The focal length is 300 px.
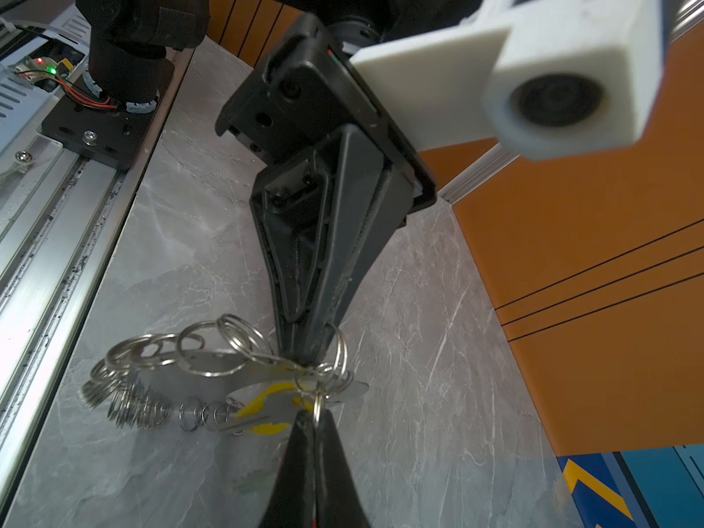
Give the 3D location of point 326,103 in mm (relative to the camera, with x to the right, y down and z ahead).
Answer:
(-10, -53, 103)

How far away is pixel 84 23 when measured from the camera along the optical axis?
11.94 inches

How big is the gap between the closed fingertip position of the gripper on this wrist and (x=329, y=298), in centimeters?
3.8

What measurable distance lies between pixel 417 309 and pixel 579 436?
376 millimetres

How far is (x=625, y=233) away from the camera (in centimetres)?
62.0

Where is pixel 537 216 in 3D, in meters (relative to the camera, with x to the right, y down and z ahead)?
(0.417, -0.103, 0.740)

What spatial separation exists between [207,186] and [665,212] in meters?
0.75

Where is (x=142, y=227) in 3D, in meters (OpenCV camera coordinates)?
(-0.191, -0.031, 0.247)

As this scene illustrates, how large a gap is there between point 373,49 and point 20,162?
0.926 feet

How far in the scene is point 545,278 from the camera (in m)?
0.70

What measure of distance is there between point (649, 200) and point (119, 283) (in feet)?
2.71

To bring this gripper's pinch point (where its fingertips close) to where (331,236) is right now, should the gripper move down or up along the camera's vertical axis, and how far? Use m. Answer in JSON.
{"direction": "up", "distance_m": 0.057}

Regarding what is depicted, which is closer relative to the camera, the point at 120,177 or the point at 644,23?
the point at 644,23

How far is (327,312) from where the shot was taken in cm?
10.3

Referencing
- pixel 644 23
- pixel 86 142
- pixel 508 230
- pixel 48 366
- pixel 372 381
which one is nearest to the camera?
pixel 644 23

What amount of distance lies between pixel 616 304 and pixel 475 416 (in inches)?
14.05

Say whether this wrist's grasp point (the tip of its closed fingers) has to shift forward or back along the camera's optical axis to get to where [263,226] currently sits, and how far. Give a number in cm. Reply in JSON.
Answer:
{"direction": "forward", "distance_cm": 3.9}

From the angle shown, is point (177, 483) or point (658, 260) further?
point (658, 260)

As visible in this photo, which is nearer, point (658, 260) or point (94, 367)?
point (94, 367)

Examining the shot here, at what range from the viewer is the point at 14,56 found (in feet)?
0.76

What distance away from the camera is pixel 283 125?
0.387 ft

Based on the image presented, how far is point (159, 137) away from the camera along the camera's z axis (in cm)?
30.4

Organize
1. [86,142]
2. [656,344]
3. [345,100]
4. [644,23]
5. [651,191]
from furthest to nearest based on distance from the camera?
[651,191]
[656,344]
[86,142]
[345,100]
[644,23]

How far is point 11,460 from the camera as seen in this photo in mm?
142

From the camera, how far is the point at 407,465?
33.1 centimetres

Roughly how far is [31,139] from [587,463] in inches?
33.91

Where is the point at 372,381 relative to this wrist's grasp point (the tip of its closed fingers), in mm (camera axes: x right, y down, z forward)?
(34, 78, 257)
